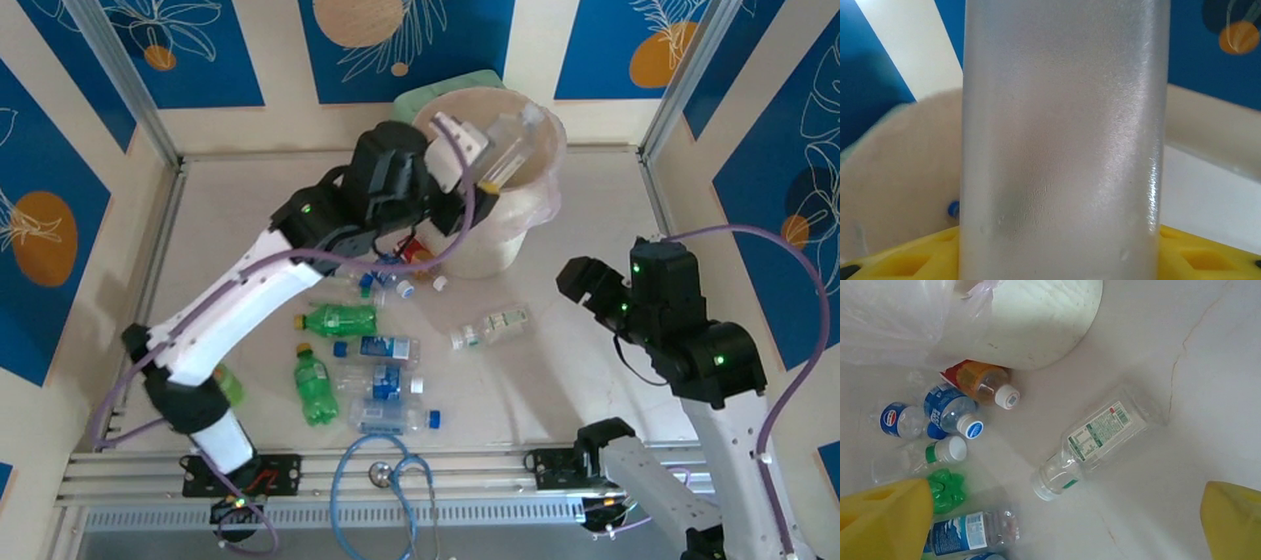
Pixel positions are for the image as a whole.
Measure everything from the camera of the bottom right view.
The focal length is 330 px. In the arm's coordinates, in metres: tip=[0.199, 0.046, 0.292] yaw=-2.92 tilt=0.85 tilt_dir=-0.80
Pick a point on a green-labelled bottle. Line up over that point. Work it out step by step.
Green-labelled bottle: pixel (1093, 437)
Where the gripper would land: (1208, 467)
Error right in the image ≈ -0.098 m
Error up in the image ≈ 0.028 m
Image right, in the arm's axes = (cos(yaw), sin(yaw)) = (cos(-2.92), sin(-2.92)) = (-0.976, -0.220)
Image up, in the arm's axes = (-sin(yaw), cos(yaw)) = (0.220, -0.976)
Move = error right * image right + error up * image up = -0.098 * (-0.976, -0.220) + 0.028 * (0.220, -0.976) = (0.102, -0.006) m
Goal = tip + move = (0.199, 0.046) + (0.102, -0.006) = (0.301, 0.040) m
Length of the move = sqrt(0.102^2 + (-0.006)^2) = 0.102 m
Lined up before moving (within 0.02 m)? 0.102 >= 0.02, so no
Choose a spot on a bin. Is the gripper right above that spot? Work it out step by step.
Bin: pixel (1047, 295)
Where the gripper would land: (1208, 467)
Error right in the image ≈ -0.122 m
Error up in the image ≈ 0.168 m
Image right, in the arm's axes = (cos(yaw), sin(yaw)) = (cos(-2.92), sin(-2.92)) = (-0.976, -0.220)
Image up, in the arm's axes = (-sin(yaw), cos(yaw)) = (0.220, -0.976)
Move = error right * image right + error up * image up = -0.122 * (-0.976, -0.220) + 0.168 * (0.220, -0.976) = (0.156, -0.137) m
Goal = tip + move = (0.199, 0.046) + (0.156, -0.137) = (0.355, -0.091) m
Length of the move = sqrt(0.156^2 + (-0.137)^2) = 0.208 m
Lined up (within 0.02 m)? 0.208 >= 0.02, so no
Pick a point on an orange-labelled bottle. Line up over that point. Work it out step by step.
Orange-labelled bottle: pixel (984, 380)
Where the gripper would land: (1208, 467)
Error right in the image ≈ -0.265 m
Error up in the image ≈ 0.107 m
Image right, in the arm's axes = (cos(yaw), sin(yaw)) = (cos(-2.92), sin(-2.92)) = (-0.976, -0.220)
Image up, in the arm's axes = (-sin(yaw), cos(yaw)) = (0.220, -0.976)
Move = error right * image right + error up * image up = -0.265 * (-0.976, -0.220) + 0.107 * (0.220, -0.976) = (0.282, -0.046) m
Goal = tip + move = (0.199, 0.046) + (0.282, -0.046) = (0.481, 0.000) m
Length of the move = sqrt(0.282^2 + (-0.046)^2) = 0.286 m
Lined up before moving (within 0.02 m)? 0.286 >= 0.02, so no
